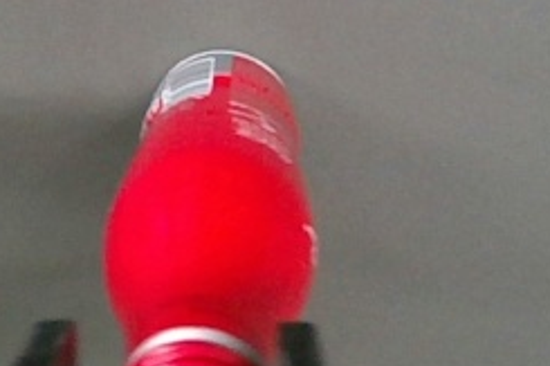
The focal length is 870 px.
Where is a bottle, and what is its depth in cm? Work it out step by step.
Position in the image: (207, 232)
Opposite edges: (109, 288), (304, 298)
Size in the image = sqrt((304 - 109)^2 + (298 - 288)^2) = 195 px
True size: about 3.8 cm
Depth = focal length * true size / size in the image = 870 * 3.8 / 195 = 17.0 cm
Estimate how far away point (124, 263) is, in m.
0.168
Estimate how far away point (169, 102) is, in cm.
25.4
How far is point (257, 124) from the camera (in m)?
0.224
